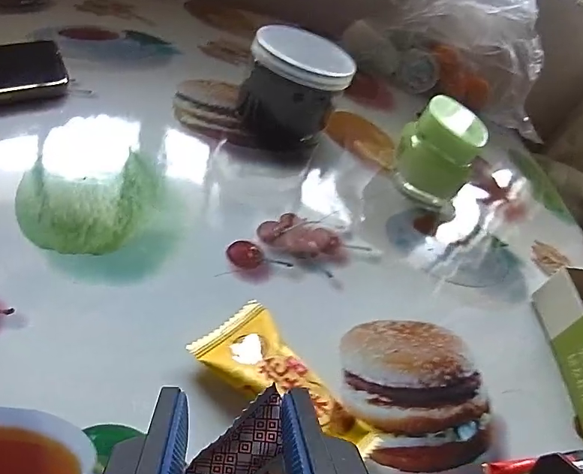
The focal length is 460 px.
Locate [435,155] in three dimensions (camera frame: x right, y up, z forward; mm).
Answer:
(98, 56, 301)

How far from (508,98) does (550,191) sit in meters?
0.11

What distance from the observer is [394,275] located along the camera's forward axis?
264 mm

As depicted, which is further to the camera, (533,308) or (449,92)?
(449,92)

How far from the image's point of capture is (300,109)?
0.30 m

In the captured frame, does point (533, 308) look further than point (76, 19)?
No

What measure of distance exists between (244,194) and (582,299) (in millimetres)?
286

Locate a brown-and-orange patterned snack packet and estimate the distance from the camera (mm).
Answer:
[256,460], 116 mm

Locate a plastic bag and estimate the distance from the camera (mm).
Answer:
[472, 13], 406 mm

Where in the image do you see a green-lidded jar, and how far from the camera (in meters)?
(439, 148), 0.298 meters

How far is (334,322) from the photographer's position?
22.4 centimetres

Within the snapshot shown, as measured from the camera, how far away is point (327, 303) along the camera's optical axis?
0.23 metres

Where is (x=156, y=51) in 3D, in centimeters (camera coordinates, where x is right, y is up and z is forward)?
(-10.4, 15.2, 34.2)

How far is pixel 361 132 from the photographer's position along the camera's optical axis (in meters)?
0.36

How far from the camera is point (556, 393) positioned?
0.25 meters

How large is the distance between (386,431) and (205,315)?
0.10 m

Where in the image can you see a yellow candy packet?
(277,375)

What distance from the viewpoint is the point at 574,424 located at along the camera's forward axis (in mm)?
243

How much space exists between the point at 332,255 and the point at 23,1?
37.2 centimetres

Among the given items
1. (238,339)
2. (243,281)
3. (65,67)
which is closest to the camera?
(238,339)

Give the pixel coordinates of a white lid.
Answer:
[305,52]

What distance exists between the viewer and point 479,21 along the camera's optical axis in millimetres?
408
